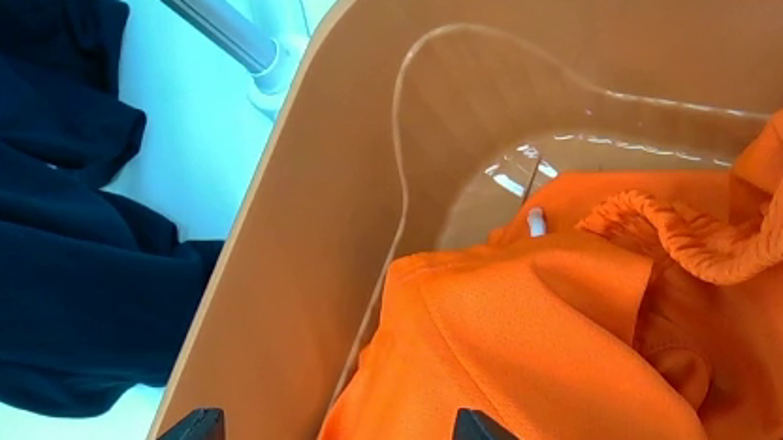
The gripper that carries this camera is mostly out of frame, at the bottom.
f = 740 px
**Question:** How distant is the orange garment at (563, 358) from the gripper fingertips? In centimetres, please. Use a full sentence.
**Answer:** Distance from the claw tips to the orange garment at (563, 358) is estimated at 13.9 centimetres.

